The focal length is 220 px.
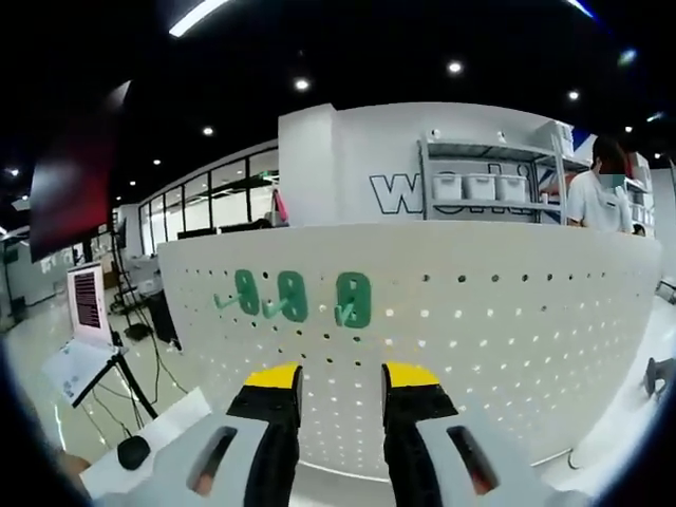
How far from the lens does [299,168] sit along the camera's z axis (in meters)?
2.430

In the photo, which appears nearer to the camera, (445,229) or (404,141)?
(445,229)

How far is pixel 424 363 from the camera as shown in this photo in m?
0.157

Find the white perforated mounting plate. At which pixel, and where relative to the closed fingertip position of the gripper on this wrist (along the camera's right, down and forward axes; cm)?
(508, 349), offset (12.2, 1.5, 0.4)

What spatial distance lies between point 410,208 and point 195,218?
14.184 feet

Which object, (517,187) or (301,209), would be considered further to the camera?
(301,209)

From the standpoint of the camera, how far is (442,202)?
5.821ft

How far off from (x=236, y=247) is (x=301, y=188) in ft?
8.076

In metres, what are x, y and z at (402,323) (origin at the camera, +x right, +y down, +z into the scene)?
(0.045, 0.046, 0.155)

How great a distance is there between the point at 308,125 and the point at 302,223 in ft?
3.987

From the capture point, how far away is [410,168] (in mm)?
2306

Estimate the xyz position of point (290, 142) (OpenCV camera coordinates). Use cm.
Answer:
(-61.7, -145.6, 239.6)

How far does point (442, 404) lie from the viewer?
0.211 feet

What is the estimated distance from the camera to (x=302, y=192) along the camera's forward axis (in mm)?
2478

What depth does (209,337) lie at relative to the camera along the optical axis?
0.237 metres

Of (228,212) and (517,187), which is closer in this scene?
(517,187)

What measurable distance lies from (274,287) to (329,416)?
0.156 m

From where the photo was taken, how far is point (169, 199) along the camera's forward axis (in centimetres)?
428.3
